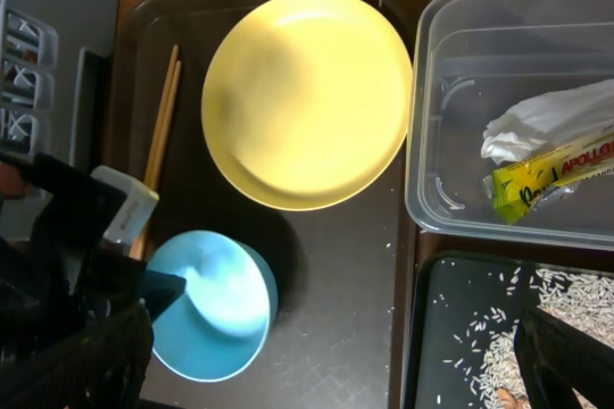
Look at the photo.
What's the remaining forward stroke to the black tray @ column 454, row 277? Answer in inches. 6.6 in
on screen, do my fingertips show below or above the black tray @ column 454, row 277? below
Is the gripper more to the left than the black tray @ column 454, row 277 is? yes
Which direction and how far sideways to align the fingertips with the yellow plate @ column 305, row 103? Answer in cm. left 2.2 cm
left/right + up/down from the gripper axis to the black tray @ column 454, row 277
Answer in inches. right 3.8 in; down 4.0 in
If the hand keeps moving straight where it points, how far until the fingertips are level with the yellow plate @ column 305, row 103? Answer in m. 0.260 m
